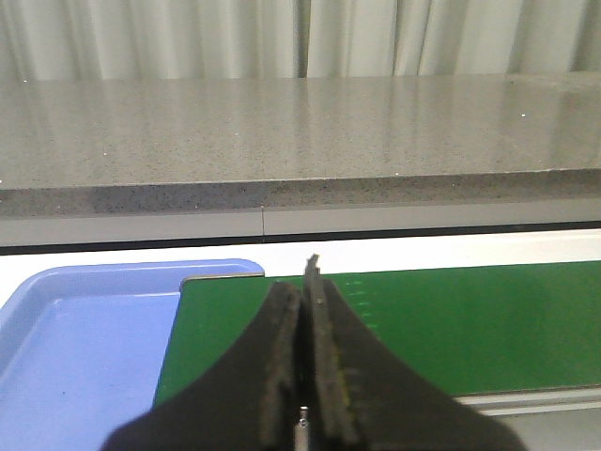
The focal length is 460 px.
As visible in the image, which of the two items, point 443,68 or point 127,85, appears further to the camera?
point 443,68

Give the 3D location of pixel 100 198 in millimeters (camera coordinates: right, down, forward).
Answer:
(-253, -7, 581)

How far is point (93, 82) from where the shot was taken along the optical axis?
1118mm

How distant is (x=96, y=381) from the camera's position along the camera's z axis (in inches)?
16.29

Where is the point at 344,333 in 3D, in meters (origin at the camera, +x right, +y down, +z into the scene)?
(0.008, 0.024, 0.087)

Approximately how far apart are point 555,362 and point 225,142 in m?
0.534

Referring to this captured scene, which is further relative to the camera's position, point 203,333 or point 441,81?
point 441,81

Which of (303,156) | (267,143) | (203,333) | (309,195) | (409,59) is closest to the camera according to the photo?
(203,333)

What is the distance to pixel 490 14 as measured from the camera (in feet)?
3.840

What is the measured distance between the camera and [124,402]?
393 millimetres

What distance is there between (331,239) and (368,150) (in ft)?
0.487

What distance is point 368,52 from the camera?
1.174 m

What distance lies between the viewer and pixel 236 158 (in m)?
0.660

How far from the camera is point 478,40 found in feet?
3.958

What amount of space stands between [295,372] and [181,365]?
0.924 feet

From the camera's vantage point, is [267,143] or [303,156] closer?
[303,156]

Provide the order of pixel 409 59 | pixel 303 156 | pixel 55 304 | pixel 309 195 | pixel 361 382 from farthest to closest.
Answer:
1. pixel 409 59
2. pixel 303 156
3. pixel 309 195
4. pixel 55 304
5. pixel 361 382

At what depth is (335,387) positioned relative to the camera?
2.78 inches

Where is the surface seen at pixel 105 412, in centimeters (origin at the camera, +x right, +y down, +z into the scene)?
(-16.3, 17.2, 38.6)

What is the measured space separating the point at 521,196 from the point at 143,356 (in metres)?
0.503

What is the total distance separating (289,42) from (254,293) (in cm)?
87.1

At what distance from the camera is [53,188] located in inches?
22.45

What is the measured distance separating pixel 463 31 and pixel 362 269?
90.0 cm
